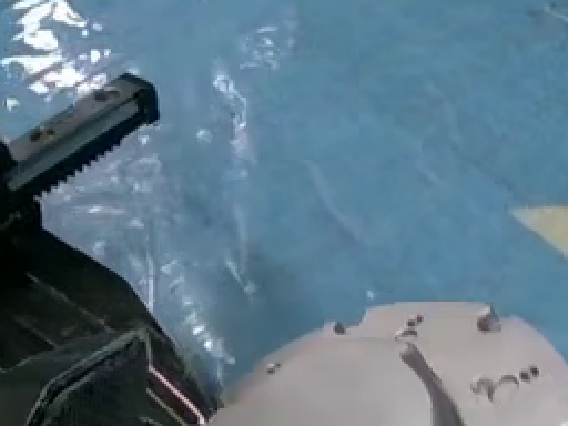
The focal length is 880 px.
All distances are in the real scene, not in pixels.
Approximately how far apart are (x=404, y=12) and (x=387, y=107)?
0.193 feet

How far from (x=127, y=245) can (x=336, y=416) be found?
15.5 cm

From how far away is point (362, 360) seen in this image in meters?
0.13

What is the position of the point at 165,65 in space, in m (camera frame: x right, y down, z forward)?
(-0.046, -0.056, 0.348)

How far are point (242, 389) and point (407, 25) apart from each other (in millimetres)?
202

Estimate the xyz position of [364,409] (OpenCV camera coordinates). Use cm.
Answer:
(1.1, 2.8, 12.1)

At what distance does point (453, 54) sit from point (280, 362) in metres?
0.17

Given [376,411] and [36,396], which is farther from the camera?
[376,411]

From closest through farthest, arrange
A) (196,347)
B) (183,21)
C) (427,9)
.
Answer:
1. (196,347)
2. (427,9)
3. (183,21)

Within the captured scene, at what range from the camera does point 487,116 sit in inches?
10.14

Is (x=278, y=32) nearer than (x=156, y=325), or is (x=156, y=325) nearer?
(x=156, y=325)

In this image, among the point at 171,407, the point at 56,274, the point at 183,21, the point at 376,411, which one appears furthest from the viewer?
the point at 183,21

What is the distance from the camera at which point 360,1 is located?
1.102 feet

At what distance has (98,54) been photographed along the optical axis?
1.232 feet

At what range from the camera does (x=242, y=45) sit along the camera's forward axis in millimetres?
339

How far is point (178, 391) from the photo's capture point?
0.17 m

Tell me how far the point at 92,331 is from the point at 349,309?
0.226 feet

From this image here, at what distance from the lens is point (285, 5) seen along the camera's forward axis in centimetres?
35.5

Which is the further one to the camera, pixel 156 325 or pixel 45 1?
pixel 45 1

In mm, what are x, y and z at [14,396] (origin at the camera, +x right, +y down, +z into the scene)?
(-24, 17, 81)

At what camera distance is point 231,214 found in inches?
10.30

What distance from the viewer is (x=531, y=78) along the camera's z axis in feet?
0.87

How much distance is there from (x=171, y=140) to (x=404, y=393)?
19.9cm
